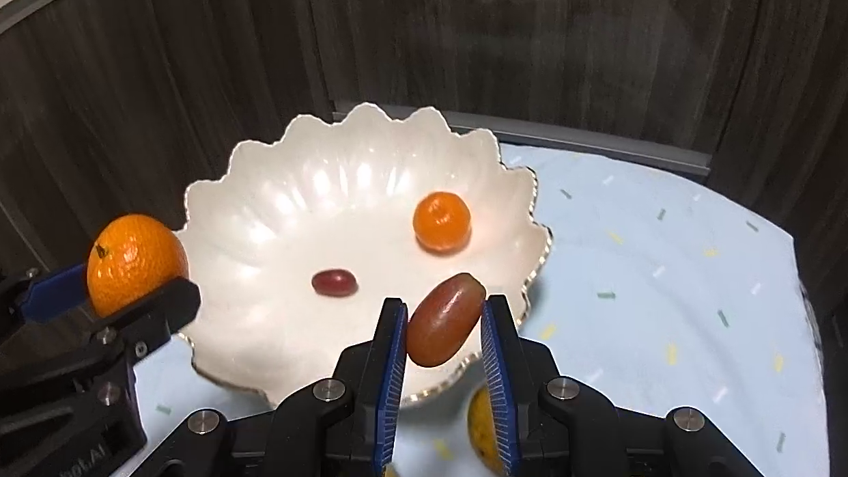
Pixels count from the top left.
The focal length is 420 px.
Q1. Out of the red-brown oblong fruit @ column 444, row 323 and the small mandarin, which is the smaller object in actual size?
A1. The red-brown oblong fruit

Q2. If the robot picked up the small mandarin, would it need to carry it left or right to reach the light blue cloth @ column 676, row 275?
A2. Right

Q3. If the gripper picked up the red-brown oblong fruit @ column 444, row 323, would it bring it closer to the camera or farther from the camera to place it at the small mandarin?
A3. Farther

